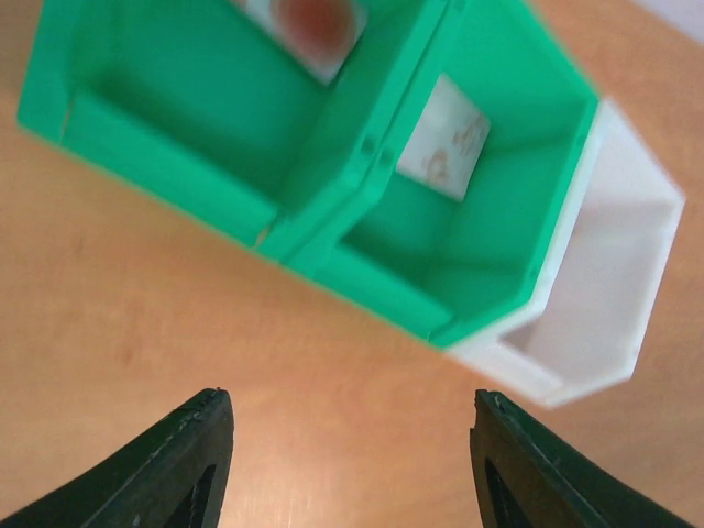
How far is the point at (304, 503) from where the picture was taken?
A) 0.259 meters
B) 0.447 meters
A)
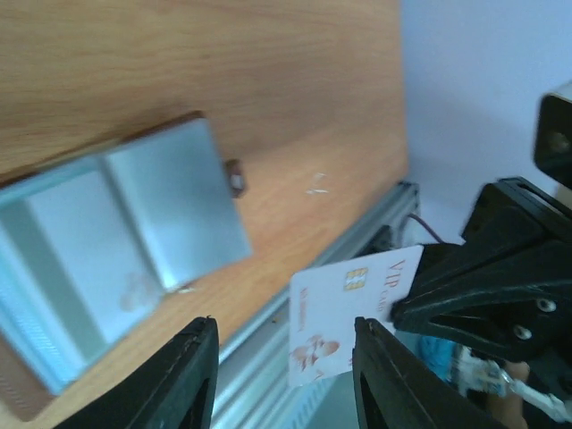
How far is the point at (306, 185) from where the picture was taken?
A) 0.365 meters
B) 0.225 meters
A)
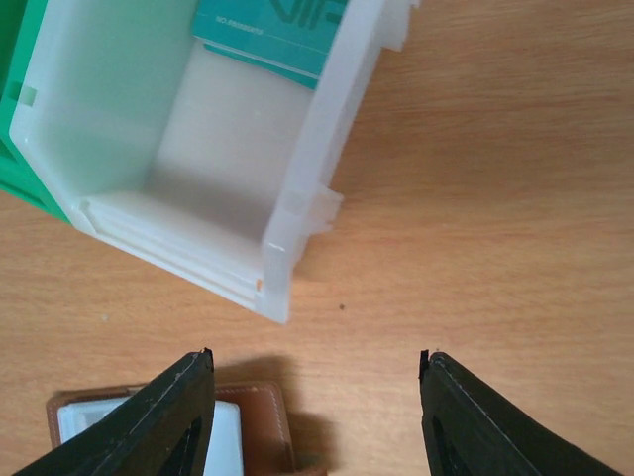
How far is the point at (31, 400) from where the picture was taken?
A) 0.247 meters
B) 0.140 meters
A)
